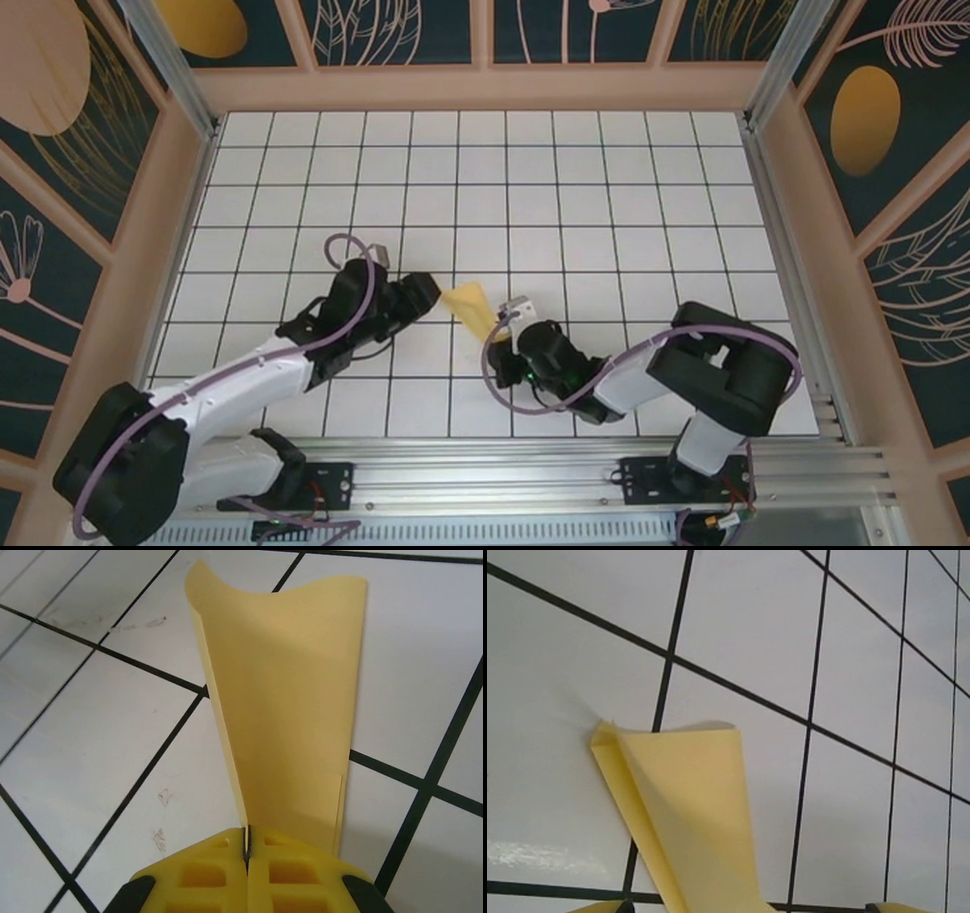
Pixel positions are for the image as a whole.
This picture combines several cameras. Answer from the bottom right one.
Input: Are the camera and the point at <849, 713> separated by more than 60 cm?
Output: No
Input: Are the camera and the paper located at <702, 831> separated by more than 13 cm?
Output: Yes
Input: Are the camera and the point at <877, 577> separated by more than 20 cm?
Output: Yes
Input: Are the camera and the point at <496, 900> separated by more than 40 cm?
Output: No
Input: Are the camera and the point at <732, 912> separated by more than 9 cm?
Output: Yes
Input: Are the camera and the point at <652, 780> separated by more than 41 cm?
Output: No
